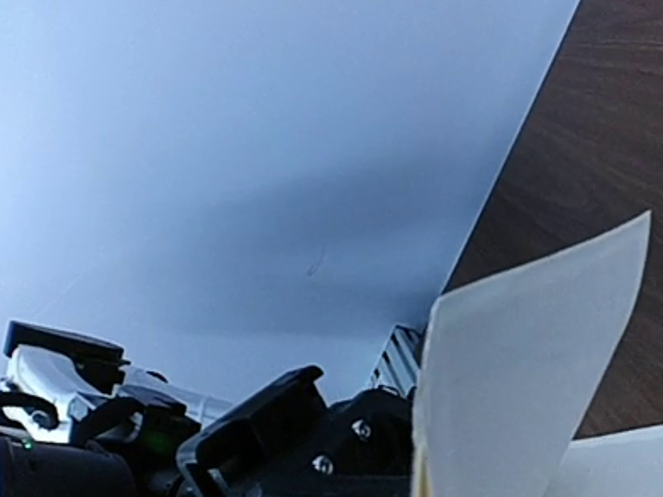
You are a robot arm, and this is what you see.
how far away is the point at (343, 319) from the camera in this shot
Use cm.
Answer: The camera sees the point at (343, 319) at a depth of 74.3 cm.
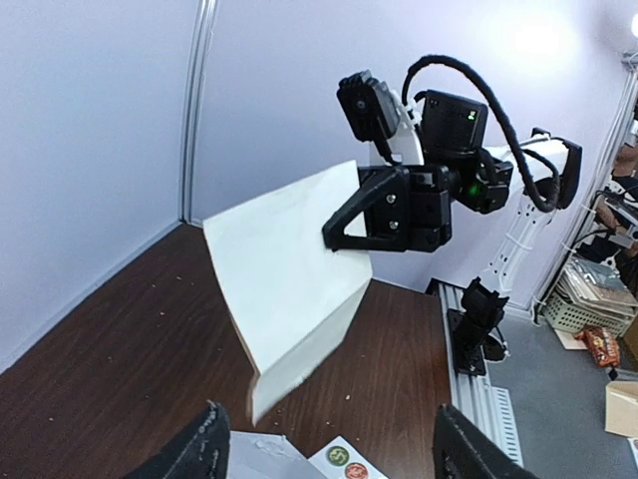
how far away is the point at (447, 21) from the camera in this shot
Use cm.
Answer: The camera sees the point at (447, 21) at a depth of 57.0 cm.
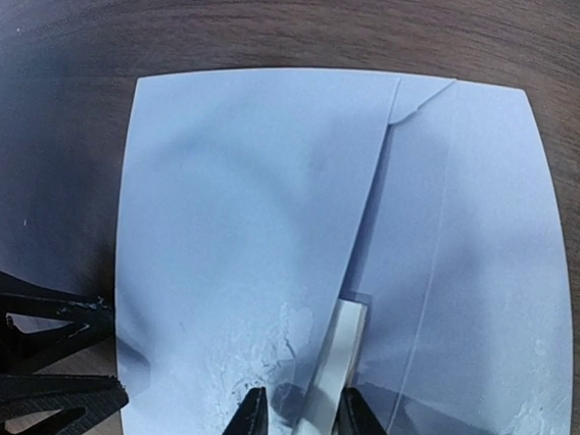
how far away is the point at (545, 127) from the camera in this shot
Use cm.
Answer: The camera sees the point at (545, 127) at a depth of 7.0 cm.
